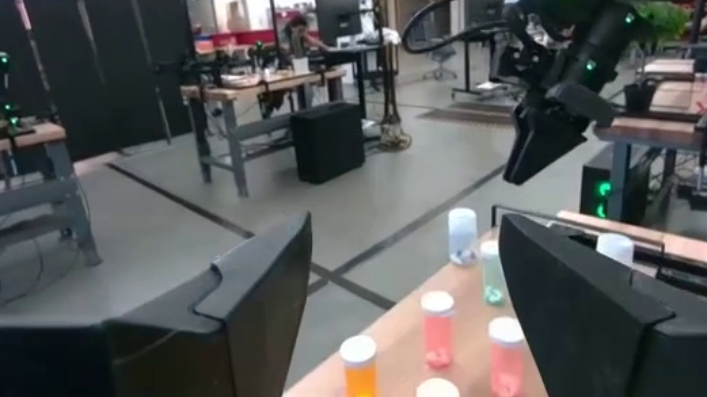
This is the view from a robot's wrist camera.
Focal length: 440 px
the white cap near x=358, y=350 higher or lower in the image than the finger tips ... Lower.
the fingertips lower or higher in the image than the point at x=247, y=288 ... Higher.
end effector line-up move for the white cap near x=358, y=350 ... 2 cm to the left; 18 cm down.
